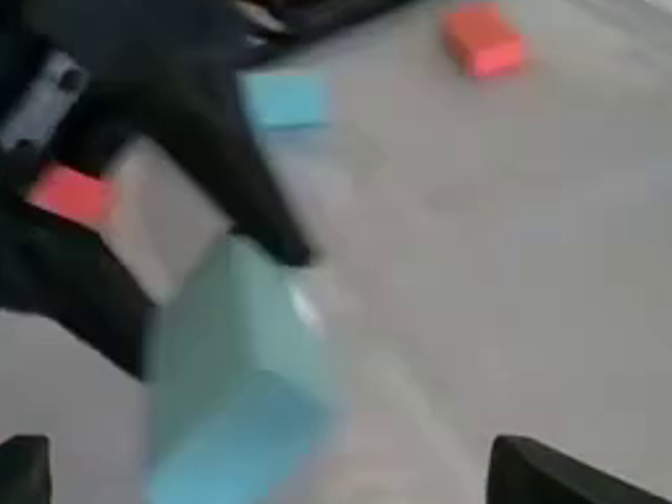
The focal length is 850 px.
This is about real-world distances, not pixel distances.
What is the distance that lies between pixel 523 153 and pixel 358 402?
174 mm

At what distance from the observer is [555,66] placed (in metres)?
0.514

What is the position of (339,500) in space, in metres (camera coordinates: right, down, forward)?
(0.001, 0.093, 0.319)

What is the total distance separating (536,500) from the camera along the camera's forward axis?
0.096 metres

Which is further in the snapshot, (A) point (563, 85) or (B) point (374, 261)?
(A) point (563, 85)

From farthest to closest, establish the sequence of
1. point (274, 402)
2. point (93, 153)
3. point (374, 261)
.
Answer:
point (374, 261) → point (93, 153) → point (274, 402)

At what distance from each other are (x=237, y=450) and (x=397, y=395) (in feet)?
0.762

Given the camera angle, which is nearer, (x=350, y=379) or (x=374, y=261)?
(x=350, y=379)

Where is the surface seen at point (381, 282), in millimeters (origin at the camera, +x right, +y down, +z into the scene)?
(19, 15, 406)

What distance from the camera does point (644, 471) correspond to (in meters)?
0.309

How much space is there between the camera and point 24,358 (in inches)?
16.21

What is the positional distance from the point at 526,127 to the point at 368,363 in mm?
175

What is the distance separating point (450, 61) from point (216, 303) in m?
0.414

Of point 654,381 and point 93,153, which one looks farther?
point 654,381

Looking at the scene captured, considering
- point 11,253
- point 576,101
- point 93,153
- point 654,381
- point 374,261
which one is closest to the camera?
point 11,253

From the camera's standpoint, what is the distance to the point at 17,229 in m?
0.181

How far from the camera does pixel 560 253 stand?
0.398 meters

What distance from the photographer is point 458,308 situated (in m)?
0.384

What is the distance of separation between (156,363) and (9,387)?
27.4cm

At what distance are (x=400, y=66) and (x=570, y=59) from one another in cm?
9.7

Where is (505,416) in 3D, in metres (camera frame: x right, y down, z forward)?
(0.063, 0.063, 0.336)

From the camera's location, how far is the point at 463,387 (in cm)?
35.0

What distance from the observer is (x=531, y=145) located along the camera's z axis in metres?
0.463
